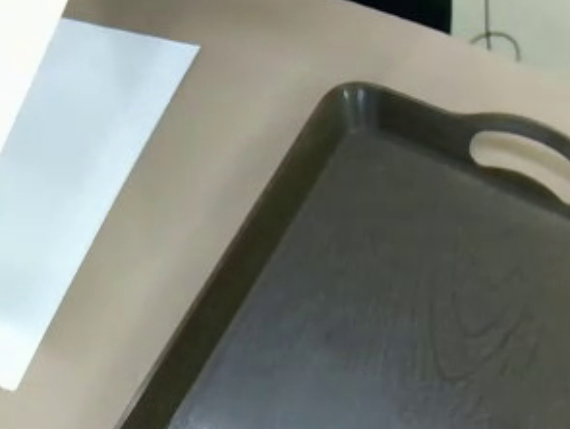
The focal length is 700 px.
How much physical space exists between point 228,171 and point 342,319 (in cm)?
13.6

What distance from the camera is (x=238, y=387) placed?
41.3cm

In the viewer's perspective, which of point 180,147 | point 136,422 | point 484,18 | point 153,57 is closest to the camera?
point 136,422

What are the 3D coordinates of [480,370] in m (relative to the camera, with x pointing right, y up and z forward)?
(0.118, -0.091, 0.398)

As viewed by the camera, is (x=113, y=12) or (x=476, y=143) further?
(x=113, y=12)

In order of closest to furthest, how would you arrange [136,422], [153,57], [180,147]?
[136,422], [180,147], [153,57]

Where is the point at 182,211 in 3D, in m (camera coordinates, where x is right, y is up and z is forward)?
(-0.070, 0.002, 0.478)

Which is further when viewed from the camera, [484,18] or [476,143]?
[484,18]

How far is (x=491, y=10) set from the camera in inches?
66.11

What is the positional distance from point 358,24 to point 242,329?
0.26 m

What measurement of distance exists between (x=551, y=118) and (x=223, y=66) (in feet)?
0.81

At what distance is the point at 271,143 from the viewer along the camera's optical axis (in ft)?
1.61

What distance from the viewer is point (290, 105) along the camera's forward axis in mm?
504

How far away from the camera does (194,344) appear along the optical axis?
0.41m

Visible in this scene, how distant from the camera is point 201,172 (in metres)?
0.49

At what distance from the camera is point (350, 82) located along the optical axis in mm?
507

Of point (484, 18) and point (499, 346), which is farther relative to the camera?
point (484, 18)

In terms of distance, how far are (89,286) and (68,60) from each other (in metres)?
0.21

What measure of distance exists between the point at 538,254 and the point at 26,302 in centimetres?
34.8

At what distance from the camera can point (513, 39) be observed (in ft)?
5.36

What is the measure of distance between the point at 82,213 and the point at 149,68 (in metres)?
0.13

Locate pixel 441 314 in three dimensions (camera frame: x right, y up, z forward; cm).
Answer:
(9.6, -6.0, 41.6)

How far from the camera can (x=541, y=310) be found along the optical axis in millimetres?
409
